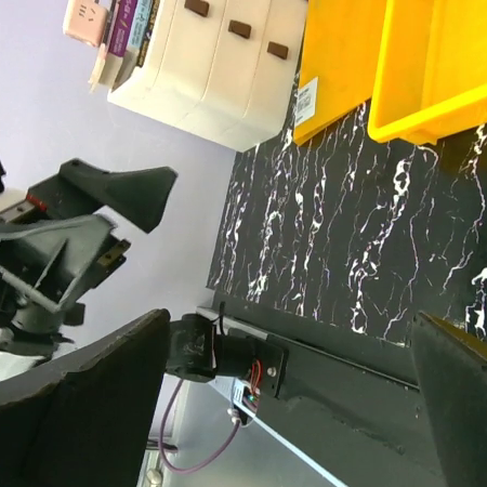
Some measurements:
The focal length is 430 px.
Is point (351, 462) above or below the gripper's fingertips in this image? Below
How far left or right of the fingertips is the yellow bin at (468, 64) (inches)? Right by 7.1 inches
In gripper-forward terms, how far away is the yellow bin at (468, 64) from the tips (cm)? 34.5 centimeters
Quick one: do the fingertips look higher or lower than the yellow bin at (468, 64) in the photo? Lower
